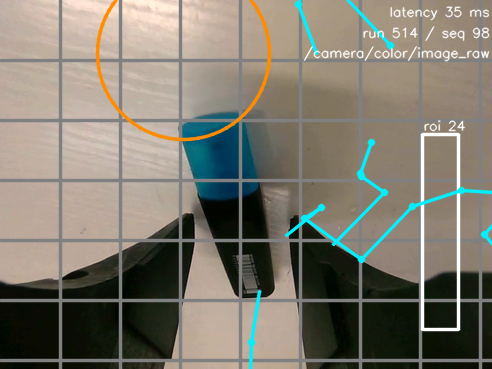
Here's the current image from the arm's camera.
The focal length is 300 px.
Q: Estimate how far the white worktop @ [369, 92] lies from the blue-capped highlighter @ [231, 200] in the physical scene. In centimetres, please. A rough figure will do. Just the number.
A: 7
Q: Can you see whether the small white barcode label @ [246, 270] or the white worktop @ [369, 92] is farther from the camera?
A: small white barcode label
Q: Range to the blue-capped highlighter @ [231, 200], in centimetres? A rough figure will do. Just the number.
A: 12
